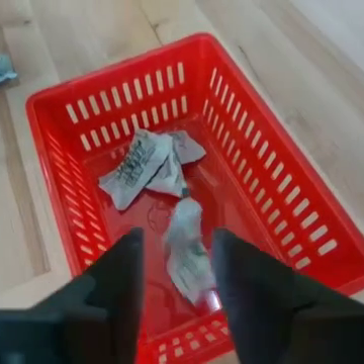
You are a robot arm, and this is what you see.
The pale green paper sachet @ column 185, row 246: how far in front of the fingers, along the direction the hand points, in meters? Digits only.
0.063
